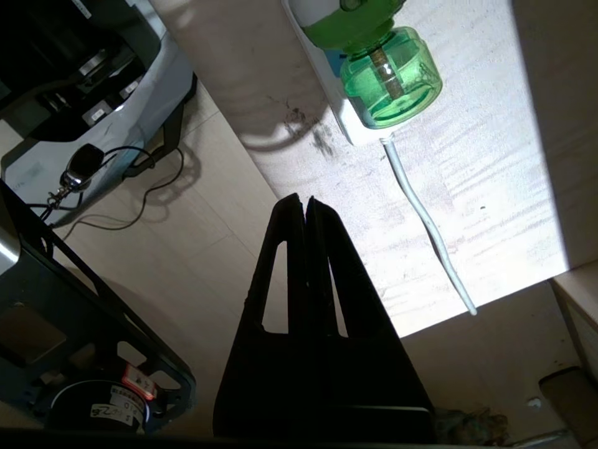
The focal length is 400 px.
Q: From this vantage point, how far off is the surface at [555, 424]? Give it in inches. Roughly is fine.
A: Estimated at 77 inches.
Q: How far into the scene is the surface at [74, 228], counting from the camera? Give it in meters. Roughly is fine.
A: I'd estimate 1.30 meters.
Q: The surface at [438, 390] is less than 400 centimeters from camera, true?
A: yes
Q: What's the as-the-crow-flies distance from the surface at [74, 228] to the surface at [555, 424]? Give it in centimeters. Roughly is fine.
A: 226 centimeters or so.
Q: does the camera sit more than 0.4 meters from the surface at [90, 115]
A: yes
